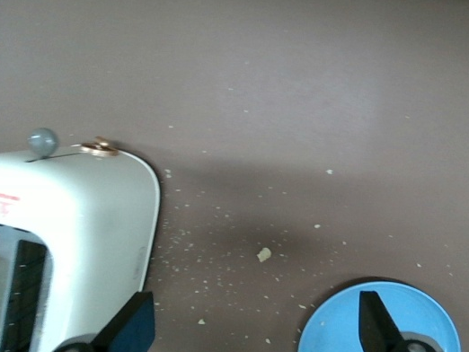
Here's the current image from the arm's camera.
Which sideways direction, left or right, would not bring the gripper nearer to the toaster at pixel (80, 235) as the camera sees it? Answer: right
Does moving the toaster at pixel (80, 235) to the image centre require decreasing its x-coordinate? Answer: no
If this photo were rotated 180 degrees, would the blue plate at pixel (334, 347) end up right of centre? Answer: no
